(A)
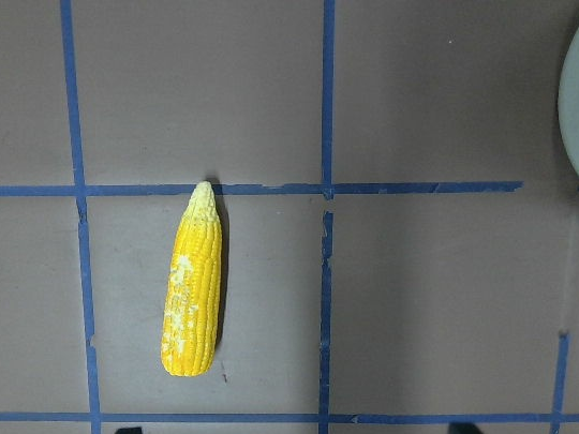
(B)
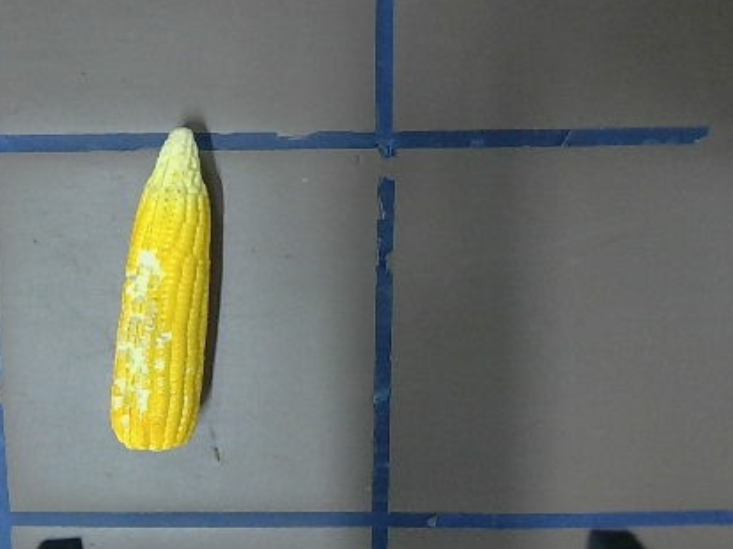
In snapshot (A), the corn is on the left.
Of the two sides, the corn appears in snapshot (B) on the left.
